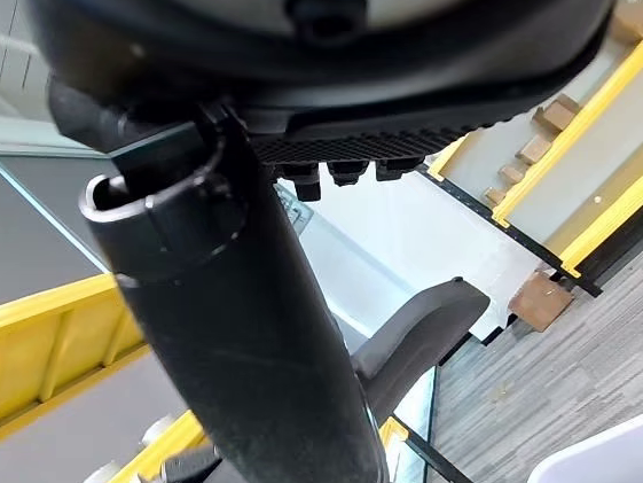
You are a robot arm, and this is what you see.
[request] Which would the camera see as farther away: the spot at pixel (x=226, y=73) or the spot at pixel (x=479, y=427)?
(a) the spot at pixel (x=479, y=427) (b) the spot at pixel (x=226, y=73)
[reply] a
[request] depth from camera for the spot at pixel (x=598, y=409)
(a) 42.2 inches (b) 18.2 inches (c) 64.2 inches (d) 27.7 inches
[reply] a
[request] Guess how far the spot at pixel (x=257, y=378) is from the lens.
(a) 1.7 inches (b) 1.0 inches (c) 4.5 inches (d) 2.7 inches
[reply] d
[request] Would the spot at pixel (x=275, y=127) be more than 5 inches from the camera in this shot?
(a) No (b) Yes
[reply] a
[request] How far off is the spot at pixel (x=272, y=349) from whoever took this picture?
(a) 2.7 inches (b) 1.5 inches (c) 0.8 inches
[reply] a
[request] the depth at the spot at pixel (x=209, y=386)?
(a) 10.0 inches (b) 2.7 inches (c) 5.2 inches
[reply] b
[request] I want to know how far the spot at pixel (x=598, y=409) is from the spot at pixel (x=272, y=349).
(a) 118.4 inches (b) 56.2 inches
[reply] b
